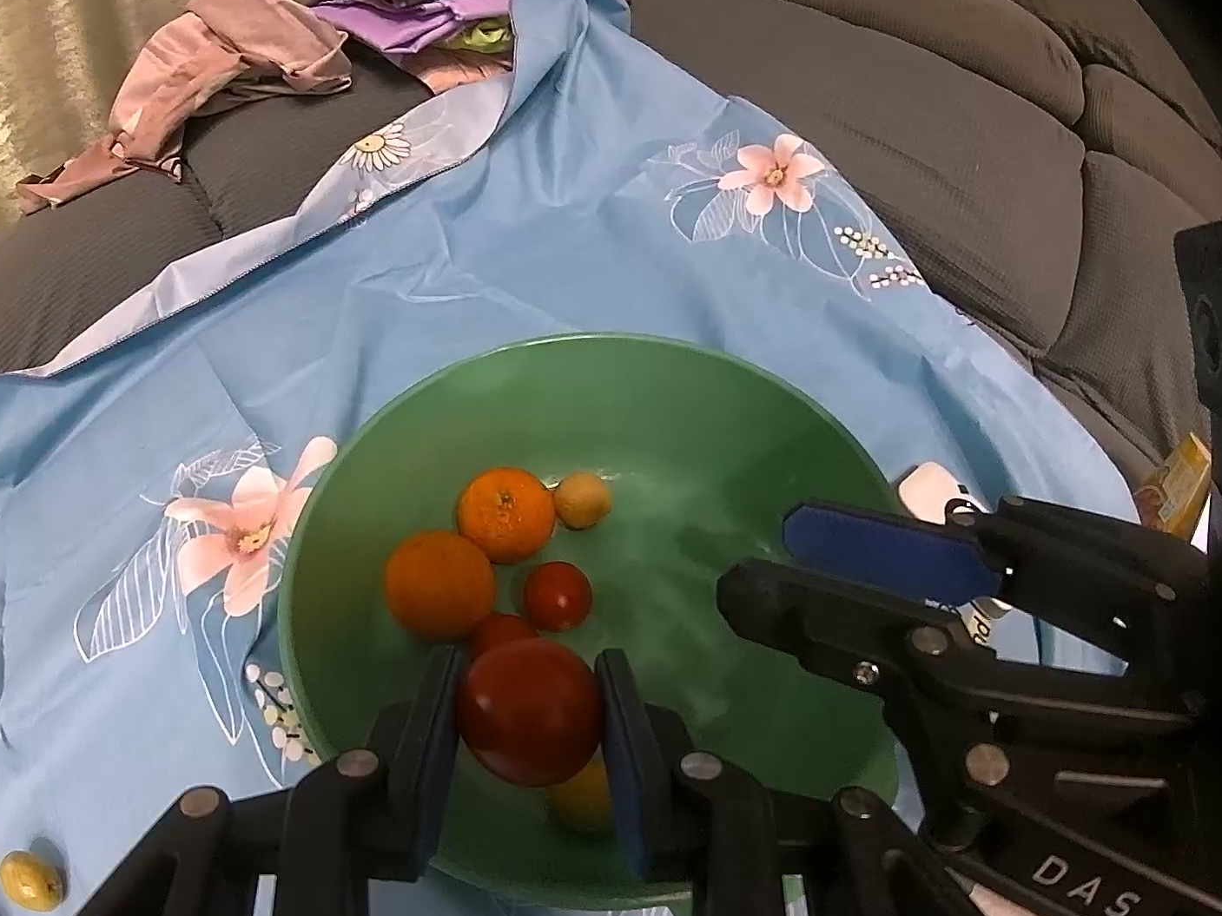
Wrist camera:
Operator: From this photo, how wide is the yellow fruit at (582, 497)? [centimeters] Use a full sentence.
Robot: The yellow fruit at (582, 497) is approximately 2.6 cm in width.
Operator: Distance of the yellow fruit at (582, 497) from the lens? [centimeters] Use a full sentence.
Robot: The camera's distance to the yellow fruit at (582, 497) comes out to 23.8 cm.
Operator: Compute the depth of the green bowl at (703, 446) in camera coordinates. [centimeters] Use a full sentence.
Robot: The estimated depth of the green bowl at (703, 446) from the camera is 22.9 cm.
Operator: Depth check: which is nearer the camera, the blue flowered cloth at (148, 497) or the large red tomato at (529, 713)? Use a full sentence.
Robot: Measured from the camera, the closer of the blue flowered cloth at (148, 497) and the large red tomato at (529, 713) is the large red tomato.
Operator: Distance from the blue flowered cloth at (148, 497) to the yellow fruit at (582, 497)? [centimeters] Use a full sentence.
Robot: As the crow flies, the yellow fruit at (582, 497) to the blue flowered cloth at (148, 497) is 27.6 cm.
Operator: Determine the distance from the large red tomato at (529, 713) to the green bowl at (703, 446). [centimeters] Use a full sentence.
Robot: The segment joining the large red tomato at (529, 713) and the green bowl at (703, 446) has a length of 16.8 cm.
